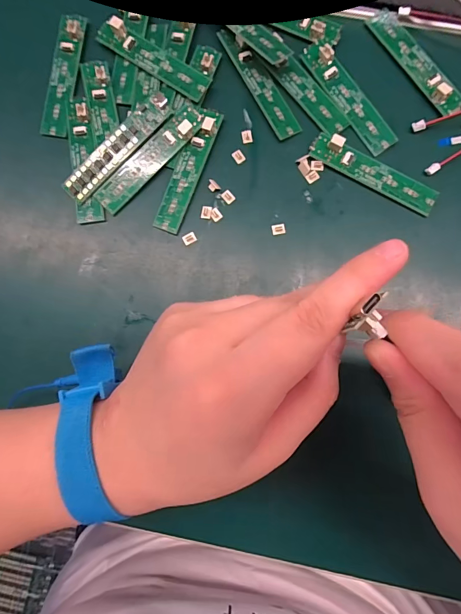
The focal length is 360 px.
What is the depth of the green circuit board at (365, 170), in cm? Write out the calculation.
Edges: (314, 140), (434, 204)
True size ≈ 8.5 cm
Size in pixels = √((434 − 314)² + (204 − 140)²) = 136 px
Distance = focal length × true size ÷ size in pixels = 360 × 8.5 ÷ 136 = 22.5 cm
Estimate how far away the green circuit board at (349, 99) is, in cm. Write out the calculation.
Edges: (310, 45), (387, 150)
True size ≈ 8.3 cm
Size in pixels = √((387 − 310)² + (150 − 45)²) = 130 px
Distance = focal length × true size ÷ size in pixels = 360 × 8.3 ÷ 130 = 23.0 cm
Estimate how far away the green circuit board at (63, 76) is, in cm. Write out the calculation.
Edges: (74, 14), (51, 136)
True size ≈ 8.1 cm
Size in pixels = √((74 − 51)² + (136 − 14)²) = 124 px
Distance = focal length × true size ÷ size in pixels = 360 × 8.1 ÷ 124 = 23.5 cm
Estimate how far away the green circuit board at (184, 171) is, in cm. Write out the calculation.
Edges: (210, 110), (163, 231)
True size ≈ 8.2 cm
Size in pixels = √((210 − 163)² + (231 − 110)²) = 130 px
Distance = focal length × true size ÷ size in pixels = 360 × 8.2 ÷ 130 = 22.7 cm
